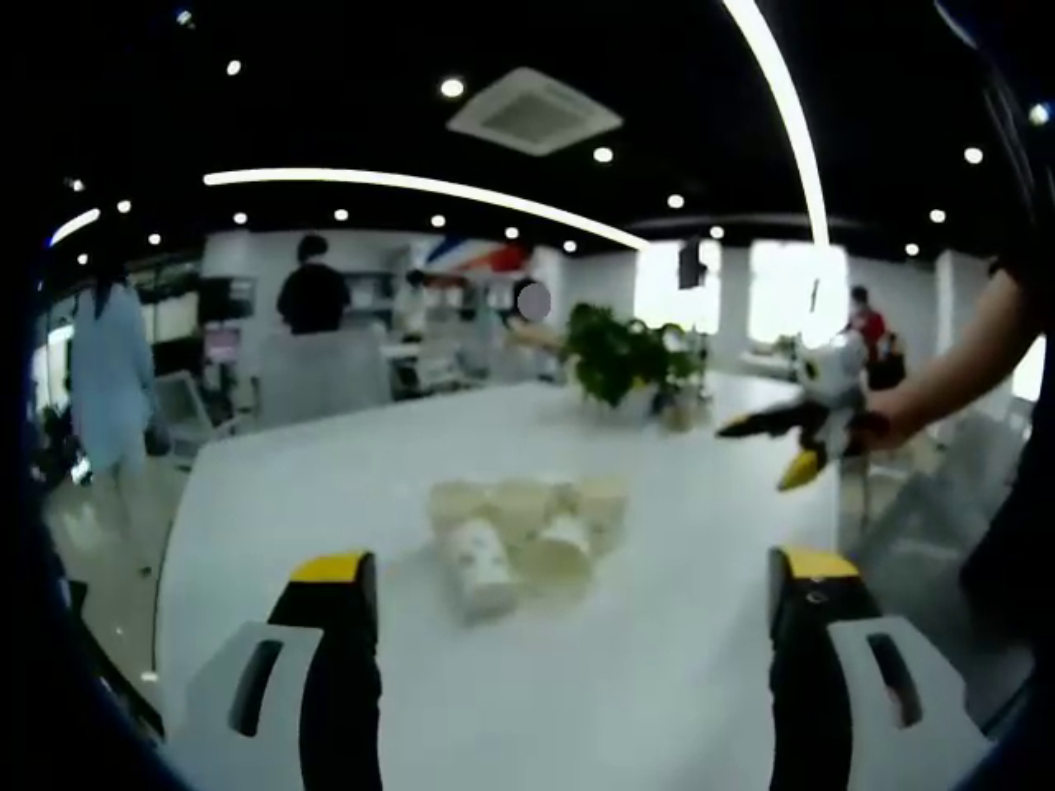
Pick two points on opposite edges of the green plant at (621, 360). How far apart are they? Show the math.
Physical size ≈ 33.5 cm
Opposite edges: (564, 346), (689, 377)
Size in the image = √((689 - 564)² + (377 - 346)²) = 129 px
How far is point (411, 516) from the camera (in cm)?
45.3
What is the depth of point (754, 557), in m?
0.369
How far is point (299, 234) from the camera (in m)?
3.200
